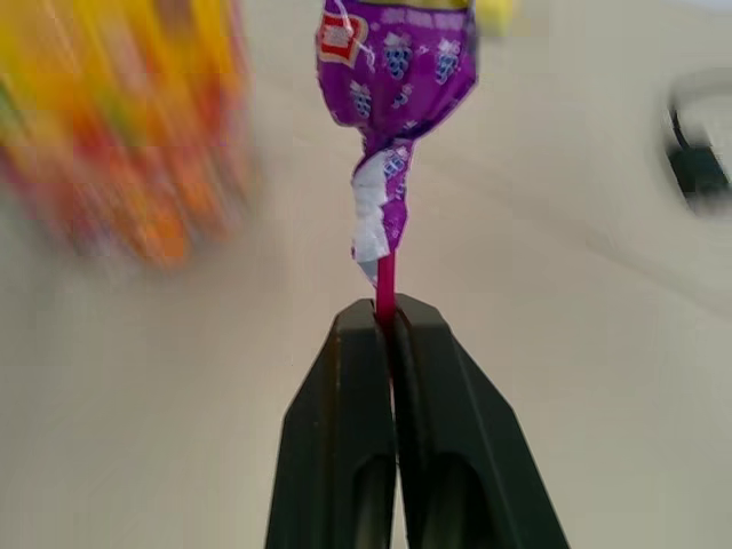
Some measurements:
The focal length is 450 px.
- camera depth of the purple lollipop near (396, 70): 9 cm
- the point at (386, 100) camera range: 9 cm
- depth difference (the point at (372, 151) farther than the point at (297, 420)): 3 cm
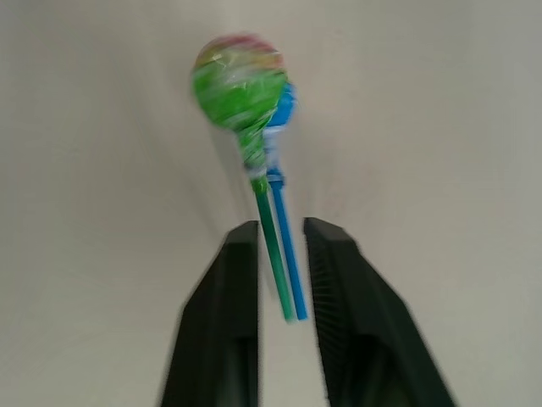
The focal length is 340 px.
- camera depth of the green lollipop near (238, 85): 10 cm
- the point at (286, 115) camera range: 11 cm
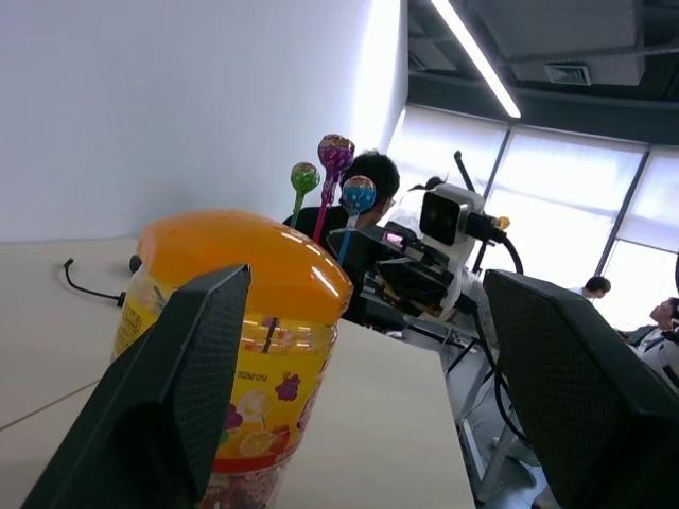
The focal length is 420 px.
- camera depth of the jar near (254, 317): 24 cm
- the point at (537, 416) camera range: 8 cm
